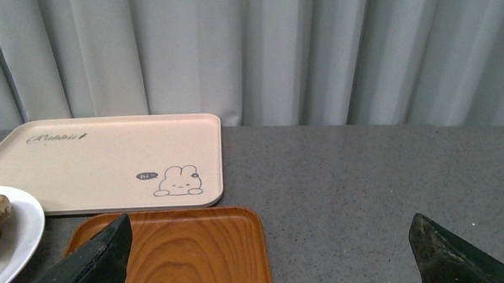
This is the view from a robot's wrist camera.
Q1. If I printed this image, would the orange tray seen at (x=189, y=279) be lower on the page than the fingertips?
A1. Yes.

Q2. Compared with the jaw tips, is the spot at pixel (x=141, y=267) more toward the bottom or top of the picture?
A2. Bottom.

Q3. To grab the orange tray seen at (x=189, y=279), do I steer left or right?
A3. Left.

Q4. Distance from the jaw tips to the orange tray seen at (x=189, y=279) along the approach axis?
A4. 16.0 centimetres.

